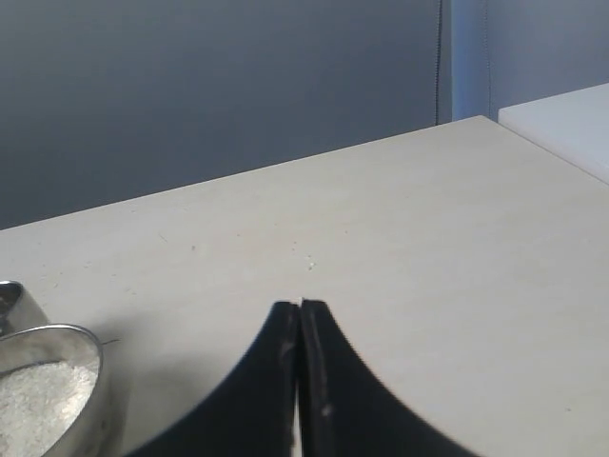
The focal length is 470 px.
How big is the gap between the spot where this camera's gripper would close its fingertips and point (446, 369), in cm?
25.5

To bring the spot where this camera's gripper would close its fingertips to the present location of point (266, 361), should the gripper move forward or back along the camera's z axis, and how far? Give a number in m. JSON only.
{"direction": "back", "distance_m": 0.034}

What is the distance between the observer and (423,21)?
0.927 meters

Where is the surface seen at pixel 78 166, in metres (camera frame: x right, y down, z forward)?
(-0.403, -0.078, 0.849)

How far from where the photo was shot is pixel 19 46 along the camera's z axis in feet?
2.453

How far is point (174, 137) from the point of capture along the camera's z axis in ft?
2.859

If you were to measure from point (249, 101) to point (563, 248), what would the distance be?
0.615 metres

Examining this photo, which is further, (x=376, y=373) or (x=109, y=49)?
(x=109, y=49)

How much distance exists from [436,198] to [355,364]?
1.572ft

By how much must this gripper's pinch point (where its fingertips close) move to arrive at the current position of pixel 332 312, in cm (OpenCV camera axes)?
(2.6, 5.8, 29.0)

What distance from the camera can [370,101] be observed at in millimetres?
963

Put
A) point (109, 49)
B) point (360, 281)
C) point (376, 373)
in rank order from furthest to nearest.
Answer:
point (109, 49), point (360, 281), point (376, 373)

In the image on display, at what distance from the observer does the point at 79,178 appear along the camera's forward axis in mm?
859

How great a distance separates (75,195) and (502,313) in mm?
769

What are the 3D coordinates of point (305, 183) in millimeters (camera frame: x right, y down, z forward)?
(4, -36, 641)

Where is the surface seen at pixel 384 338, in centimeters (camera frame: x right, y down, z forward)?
(6.5, 10.2, 37.3)

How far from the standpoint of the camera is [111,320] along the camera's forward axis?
17.96 inches

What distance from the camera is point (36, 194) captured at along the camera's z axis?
2.800 feet

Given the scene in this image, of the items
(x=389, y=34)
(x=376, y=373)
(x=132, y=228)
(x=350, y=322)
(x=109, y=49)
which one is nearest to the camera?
(x=376, y=373)

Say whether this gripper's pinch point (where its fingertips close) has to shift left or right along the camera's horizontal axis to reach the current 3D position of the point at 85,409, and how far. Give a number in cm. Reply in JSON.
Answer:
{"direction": "left", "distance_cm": 12.8}

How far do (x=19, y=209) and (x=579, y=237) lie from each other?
2.877 ft

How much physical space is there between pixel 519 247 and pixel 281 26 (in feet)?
1.951

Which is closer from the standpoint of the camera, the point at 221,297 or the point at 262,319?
the point at 262,319

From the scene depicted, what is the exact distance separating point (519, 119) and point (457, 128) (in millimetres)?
84

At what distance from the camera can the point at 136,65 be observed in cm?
80.1

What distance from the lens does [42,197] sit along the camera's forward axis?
858mm

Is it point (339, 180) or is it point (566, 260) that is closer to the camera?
point (566, 260)
